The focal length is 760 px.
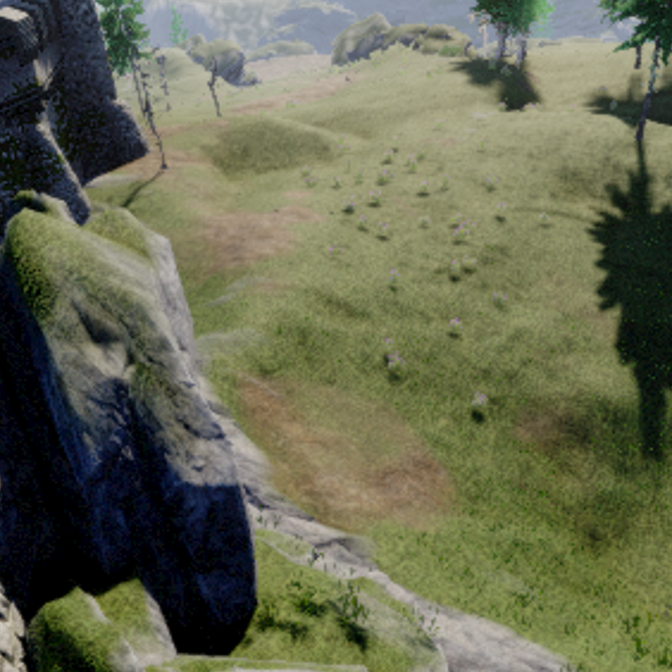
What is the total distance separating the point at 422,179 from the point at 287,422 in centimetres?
2346

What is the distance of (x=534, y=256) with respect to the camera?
129 feet

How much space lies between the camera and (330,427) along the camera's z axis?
2621 centimetres

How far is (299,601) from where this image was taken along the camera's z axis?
12978mm

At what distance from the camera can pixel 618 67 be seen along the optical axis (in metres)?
64.9

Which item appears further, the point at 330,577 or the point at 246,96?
the point at 246,96

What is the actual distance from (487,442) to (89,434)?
1998 cm

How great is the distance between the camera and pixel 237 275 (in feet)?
111

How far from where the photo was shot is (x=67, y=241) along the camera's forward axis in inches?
513

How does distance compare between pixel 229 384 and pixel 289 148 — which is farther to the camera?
pixel 289 148

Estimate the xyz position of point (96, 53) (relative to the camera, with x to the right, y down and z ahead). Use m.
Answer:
(-14.70, -16.71, 48.04)

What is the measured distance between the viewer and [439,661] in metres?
13.7

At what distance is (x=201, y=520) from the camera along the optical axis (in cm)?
1237

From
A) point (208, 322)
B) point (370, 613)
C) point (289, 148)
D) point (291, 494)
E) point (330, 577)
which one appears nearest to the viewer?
point (370, 613)

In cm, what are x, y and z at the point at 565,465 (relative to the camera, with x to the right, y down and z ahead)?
(806, 489, 2933)

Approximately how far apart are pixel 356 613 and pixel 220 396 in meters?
12.3

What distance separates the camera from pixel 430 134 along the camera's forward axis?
170ft

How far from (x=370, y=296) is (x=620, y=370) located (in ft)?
33.1

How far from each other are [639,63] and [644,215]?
82.1 ft

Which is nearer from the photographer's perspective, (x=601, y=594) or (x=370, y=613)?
(x=370, y=613)

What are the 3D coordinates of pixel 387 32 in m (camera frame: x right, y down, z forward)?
(4.16, -30.66, 90.12)

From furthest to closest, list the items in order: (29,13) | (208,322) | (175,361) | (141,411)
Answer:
(29,13) > (208,322) > (175,361) > (141,411)

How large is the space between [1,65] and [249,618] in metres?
33.4
